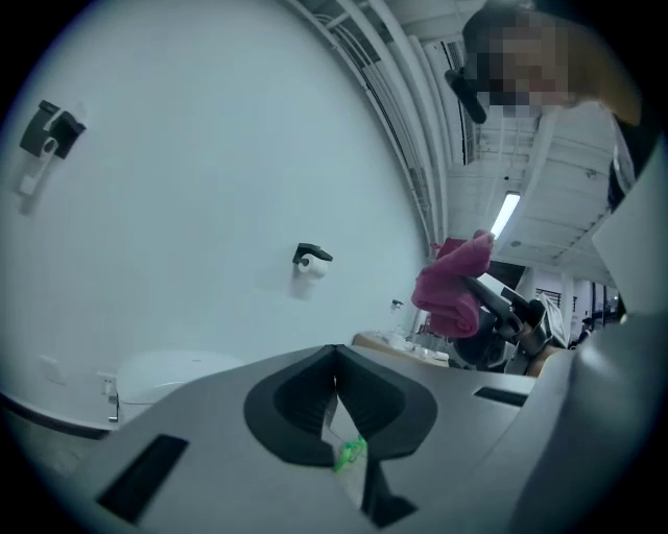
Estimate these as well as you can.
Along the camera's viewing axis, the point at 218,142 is 39.7 cm out.
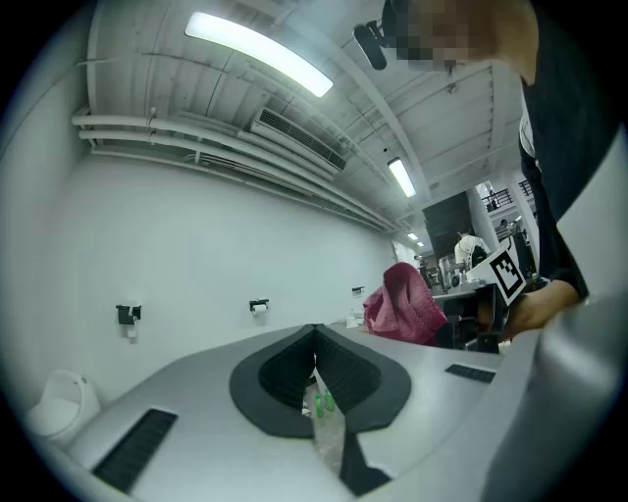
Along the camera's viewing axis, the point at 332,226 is 263.7 cm out.
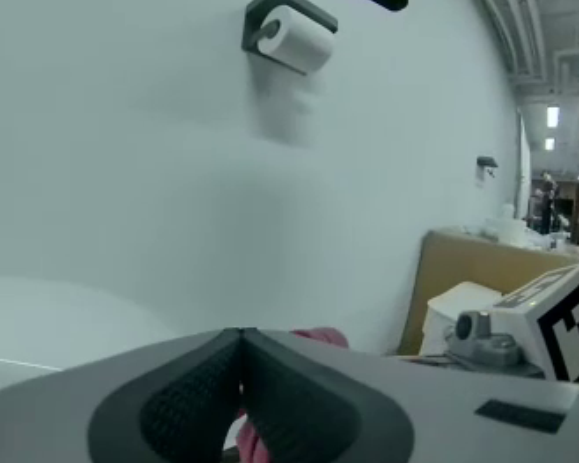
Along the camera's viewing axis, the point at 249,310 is 53.7 cm out.
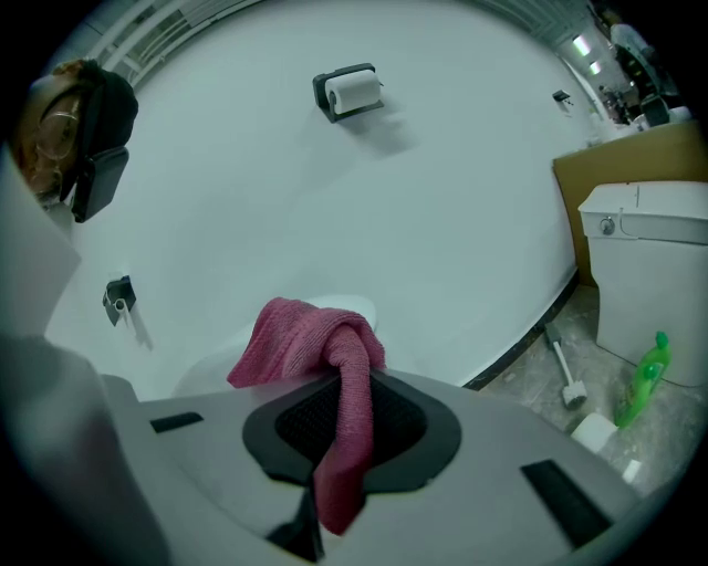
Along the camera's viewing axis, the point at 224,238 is 37.1 cm out.
